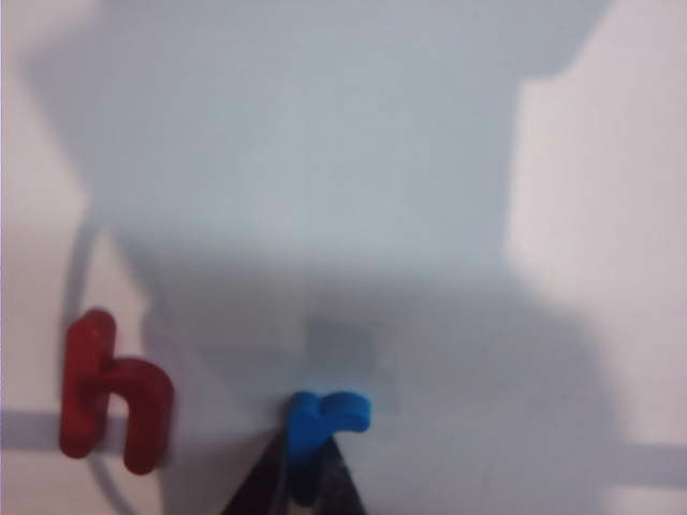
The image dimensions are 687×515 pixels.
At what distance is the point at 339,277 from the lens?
93 mm

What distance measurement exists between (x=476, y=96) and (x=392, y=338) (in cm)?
4.7

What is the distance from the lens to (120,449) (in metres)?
0.107

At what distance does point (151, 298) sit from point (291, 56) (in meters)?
0.053

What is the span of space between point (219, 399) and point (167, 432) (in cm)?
1.3

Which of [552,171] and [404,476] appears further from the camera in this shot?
[404,476]

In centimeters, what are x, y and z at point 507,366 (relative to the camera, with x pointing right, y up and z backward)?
(3.1, -2.2, -9.6)

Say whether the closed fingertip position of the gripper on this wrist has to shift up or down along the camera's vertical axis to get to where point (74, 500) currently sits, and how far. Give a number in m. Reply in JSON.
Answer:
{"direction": "down", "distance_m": 0.019}

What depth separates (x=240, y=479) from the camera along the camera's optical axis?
0.353 feet

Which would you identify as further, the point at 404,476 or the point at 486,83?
the point at 404,476

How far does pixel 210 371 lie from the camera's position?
100mm

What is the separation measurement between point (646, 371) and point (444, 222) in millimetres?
49

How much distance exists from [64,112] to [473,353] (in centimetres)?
8.7

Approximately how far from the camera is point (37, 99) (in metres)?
0.087

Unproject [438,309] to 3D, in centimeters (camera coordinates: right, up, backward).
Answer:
(1.7, -1.0, -9.3)

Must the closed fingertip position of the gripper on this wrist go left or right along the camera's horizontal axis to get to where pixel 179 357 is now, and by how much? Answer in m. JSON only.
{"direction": "left", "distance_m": 0.026}

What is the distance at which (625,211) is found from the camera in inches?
3.39

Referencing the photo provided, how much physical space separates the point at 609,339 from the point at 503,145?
43 millimetres

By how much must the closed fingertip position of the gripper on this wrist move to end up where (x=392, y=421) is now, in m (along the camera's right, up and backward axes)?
(0.018, 0.003, -0.005)

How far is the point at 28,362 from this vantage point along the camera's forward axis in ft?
0.336

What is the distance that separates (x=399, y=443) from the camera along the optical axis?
10.2cm

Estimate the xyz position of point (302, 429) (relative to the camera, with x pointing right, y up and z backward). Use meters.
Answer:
(-0.009, -0.034, -0.095)

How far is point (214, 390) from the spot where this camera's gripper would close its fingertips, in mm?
22

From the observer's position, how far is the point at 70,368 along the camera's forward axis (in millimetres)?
93
